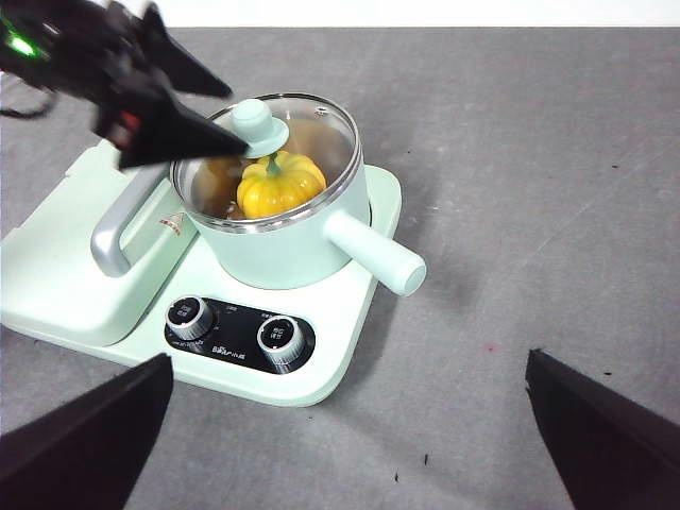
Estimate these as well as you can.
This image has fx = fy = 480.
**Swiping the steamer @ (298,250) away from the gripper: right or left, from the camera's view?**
left

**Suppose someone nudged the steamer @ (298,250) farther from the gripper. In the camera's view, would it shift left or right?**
left

